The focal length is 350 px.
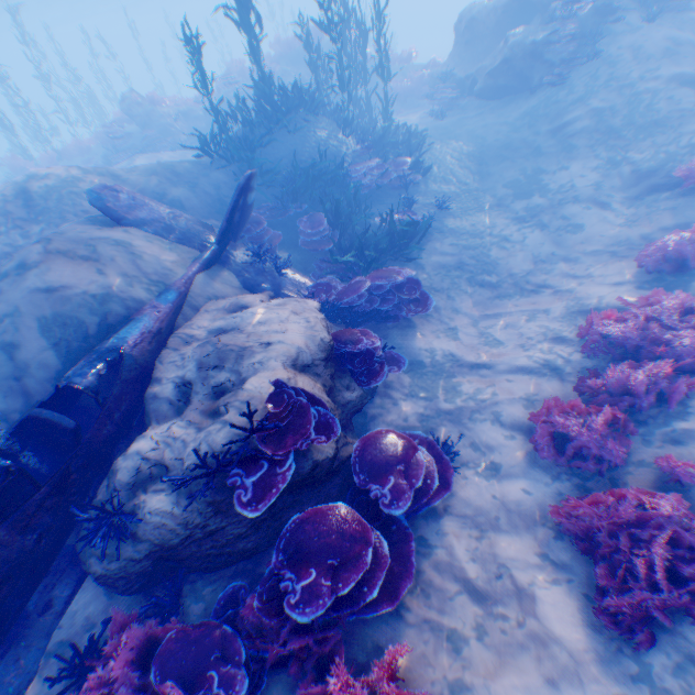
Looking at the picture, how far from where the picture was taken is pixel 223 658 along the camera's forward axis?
142 inches

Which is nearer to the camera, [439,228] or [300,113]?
[439,228]

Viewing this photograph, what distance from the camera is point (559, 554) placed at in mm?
4453

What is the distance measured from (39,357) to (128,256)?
6.85 feet

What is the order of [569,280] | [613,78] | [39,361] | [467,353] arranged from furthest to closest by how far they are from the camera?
1. [613,78]
2. [569,280]
3. [467,353]
4. [39,361]

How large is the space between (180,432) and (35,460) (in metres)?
1.88

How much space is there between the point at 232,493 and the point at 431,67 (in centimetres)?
2388

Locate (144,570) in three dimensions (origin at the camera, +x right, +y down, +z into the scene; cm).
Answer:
(-249, 273, 433)

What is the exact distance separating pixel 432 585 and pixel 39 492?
4718 mm

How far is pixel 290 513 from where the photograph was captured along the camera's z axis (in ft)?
15.2

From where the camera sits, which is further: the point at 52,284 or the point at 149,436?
the point at 52,284

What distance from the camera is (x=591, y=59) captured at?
38.0ft

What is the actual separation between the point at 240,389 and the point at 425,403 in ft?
12.0

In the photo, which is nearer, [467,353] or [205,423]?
[205,423]

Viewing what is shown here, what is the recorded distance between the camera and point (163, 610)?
433 centimetres

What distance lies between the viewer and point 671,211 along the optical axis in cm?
863

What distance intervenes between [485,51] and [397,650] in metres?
20.3

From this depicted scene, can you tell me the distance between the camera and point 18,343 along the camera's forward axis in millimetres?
5172

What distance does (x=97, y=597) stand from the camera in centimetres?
449

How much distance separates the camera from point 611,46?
37.8 feet

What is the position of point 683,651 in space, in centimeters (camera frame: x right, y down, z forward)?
(324, 294, 340)

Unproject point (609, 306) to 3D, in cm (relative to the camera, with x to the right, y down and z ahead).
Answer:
(550, -87, 736)

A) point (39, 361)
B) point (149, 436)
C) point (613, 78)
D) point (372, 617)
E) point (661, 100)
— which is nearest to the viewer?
point (372, 617)
